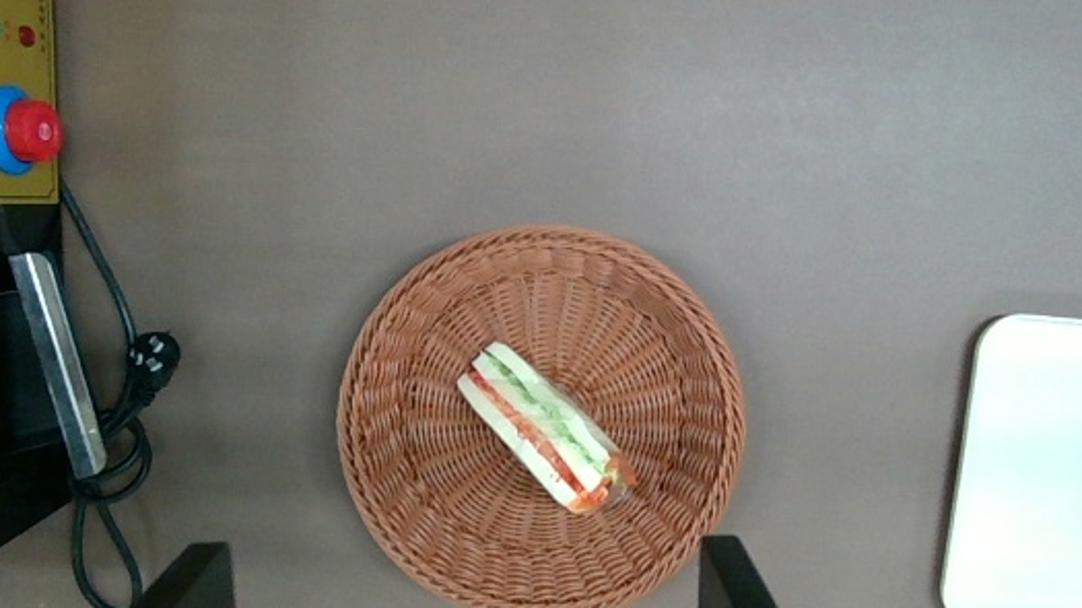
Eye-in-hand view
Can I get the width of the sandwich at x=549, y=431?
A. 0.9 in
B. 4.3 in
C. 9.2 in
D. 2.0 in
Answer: D. 2.0 in
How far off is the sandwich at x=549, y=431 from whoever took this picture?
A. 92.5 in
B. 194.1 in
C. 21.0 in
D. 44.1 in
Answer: C. 21.0 in
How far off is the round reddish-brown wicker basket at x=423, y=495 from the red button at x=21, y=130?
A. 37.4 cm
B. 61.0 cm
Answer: A. 37.4 cm
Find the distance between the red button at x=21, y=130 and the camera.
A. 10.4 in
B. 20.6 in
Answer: B. 20.6 in
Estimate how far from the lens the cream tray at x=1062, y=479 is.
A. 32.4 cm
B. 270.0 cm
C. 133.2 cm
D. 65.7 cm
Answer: D. 65.7 cm
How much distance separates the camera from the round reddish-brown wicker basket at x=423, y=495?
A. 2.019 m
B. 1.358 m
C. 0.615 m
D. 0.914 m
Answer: C. 0.615 m
